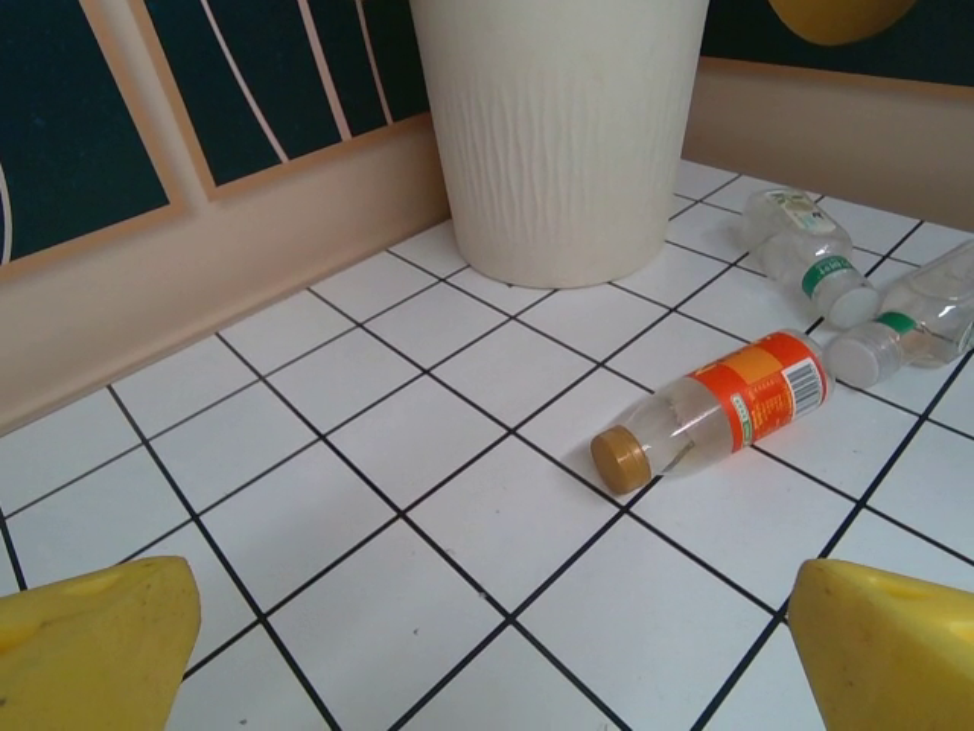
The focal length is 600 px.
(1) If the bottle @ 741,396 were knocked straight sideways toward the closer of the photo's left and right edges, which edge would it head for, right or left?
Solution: Right
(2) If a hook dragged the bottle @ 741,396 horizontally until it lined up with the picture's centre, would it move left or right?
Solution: Left
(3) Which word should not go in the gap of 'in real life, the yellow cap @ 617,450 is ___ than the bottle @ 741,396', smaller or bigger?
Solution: Bigger
